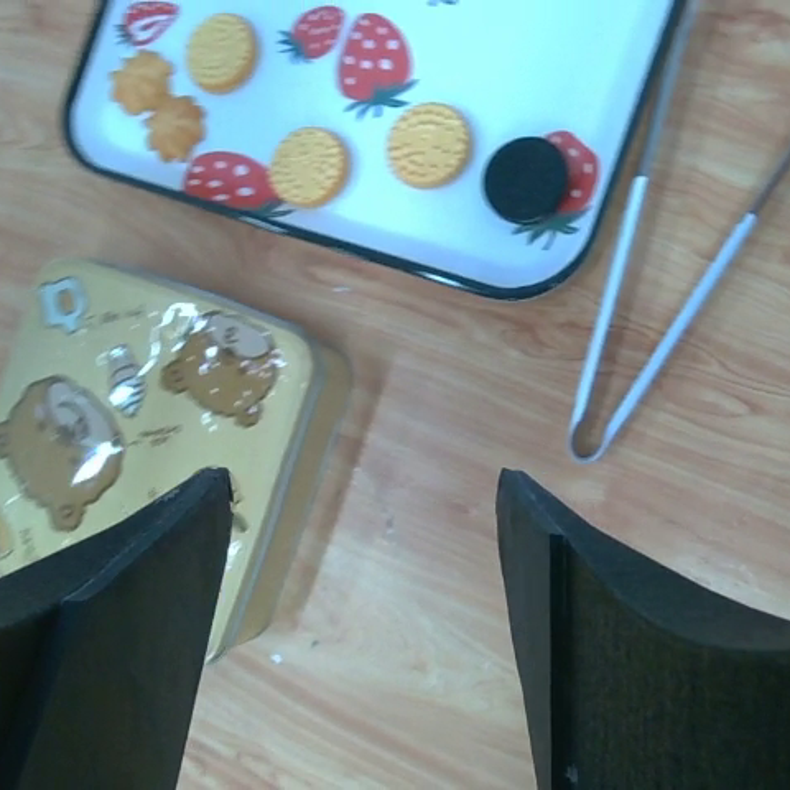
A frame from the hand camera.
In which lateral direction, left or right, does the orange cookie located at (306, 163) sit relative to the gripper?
Left

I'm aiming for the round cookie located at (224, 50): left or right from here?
Left

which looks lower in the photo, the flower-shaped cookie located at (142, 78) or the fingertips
The fingertips

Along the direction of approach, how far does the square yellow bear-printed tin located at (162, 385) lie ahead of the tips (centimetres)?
16.2 cm

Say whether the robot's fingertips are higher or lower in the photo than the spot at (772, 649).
Higher

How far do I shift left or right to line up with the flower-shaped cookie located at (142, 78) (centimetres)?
Left by 15.6 cm

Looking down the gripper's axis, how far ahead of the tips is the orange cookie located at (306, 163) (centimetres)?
28.7 cm

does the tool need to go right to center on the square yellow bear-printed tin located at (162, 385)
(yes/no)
No

